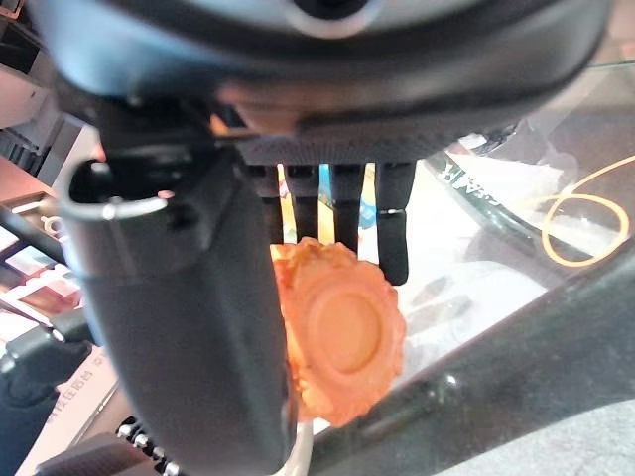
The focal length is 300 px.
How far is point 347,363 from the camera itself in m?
0.120

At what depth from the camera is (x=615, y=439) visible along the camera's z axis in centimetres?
13.9

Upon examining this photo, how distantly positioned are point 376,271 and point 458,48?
9.8 cm

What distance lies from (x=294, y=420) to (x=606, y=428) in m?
0.164

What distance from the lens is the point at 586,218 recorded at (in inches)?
8.99

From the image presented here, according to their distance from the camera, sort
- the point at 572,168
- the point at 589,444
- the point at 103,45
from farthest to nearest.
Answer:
the point at 572,168 > the point at 589,444 > the point at 103,45

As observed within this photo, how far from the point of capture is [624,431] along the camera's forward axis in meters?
0.138

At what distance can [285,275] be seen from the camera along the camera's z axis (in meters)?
0.119

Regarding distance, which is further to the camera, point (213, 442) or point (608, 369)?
point (608, 369)

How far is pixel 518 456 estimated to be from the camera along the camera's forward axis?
0.169 m

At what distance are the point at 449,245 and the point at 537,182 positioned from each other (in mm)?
103

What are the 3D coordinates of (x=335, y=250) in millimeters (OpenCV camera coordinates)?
(9, 2, 130)

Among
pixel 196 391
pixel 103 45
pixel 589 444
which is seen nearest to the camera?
pixel 103 45

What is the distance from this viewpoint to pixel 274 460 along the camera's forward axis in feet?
0.272

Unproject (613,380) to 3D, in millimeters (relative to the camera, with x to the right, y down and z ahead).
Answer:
(158, 71, 155)

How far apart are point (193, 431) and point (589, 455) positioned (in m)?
0.189

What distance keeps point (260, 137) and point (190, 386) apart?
0.181 feet

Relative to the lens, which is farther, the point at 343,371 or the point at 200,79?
the point at 343,371

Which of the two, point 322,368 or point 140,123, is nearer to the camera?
point 140,123

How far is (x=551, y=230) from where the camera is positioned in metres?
0.251

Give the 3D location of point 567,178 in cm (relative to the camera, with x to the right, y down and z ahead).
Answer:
(22.7, -6.1, 26.8)

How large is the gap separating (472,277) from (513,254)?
0.042m

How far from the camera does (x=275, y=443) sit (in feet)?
0.264
